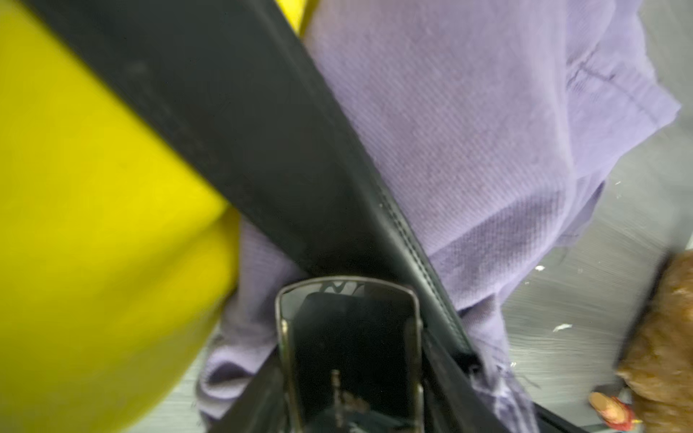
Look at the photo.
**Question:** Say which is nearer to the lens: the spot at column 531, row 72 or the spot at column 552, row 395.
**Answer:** spot at column 531, row 72

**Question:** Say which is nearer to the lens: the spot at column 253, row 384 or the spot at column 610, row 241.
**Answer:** spot at column 253, row 384

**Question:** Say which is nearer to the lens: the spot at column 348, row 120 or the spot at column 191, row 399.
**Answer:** spot at column 348, row 120

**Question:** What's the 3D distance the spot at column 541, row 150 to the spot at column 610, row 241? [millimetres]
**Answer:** 375

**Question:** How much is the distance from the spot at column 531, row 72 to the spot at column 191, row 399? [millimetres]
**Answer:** 228

